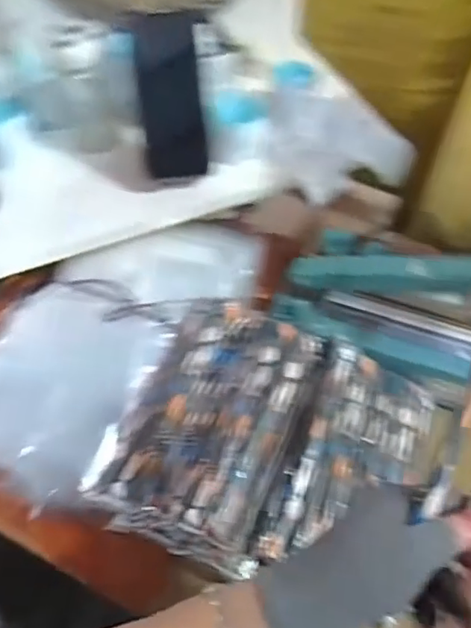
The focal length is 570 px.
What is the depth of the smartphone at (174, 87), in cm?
62.2
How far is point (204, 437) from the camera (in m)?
0.547
